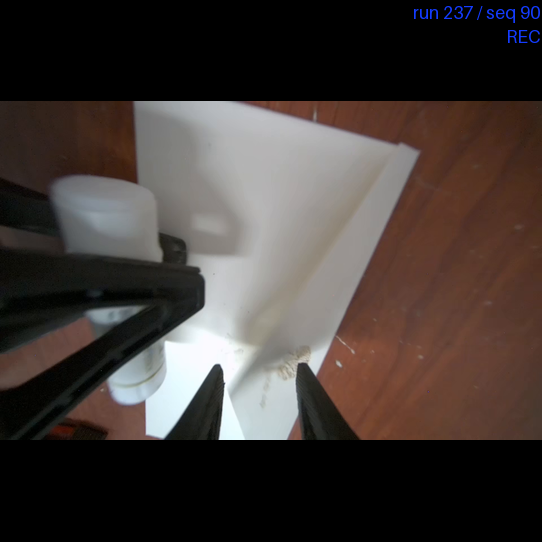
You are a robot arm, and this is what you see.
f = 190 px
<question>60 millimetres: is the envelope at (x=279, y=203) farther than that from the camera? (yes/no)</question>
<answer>yes</answer>
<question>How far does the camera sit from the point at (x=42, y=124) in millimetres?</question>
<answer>78 millimetres</answer>
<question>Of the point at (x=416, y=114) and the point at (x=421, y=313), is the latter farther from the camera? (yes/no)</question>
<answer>yes</answer>
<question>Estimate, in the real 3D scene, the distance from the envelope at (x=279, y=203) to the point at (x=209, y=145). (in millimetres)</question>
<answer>35 millimetres</answer>
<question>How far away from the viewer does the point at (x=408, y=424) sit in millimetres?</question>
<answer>135 millimetres</answer>
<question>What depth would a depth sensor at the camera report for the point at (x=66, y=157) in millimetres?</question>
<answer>82 millimetres</answer>
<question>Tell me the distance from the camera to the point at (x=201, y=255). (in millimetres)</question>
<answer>94 millimetres</answer>
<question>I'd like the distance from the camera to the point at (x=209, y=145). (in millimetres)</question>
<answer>76 millimetres</answer>
